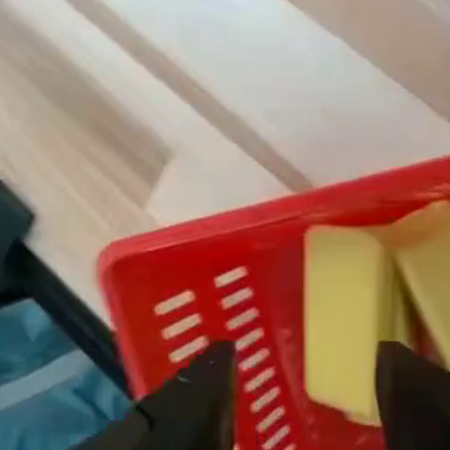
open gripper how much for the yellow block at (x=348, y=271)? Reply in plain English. It measures about 2.4cm.
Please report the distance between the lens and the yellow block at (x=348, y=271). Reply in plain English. The camera is 13.7cm from the yellow block at (x=348, y=271).
